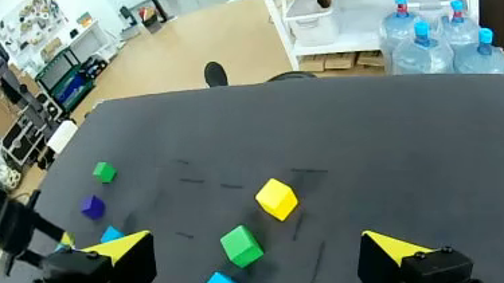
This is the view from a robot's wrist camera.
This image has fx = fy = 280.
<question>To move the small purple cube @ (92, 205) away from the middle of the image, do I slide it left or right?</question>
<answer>left</answer>
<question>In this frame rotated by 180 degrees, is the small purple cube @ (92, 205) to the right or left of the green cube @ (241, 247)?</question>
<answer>right</answer>
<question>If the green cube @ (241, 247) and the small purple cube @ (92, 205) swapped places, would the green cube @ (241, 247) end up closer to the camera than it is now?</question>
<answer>no</answer>
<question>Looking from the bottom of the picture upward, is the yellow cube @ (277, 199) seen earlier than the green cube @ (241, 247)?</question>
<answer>no</answer>
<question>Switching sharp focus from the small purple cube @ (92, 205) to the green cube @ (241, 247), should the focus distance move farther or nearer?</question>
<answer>nearer</answer>
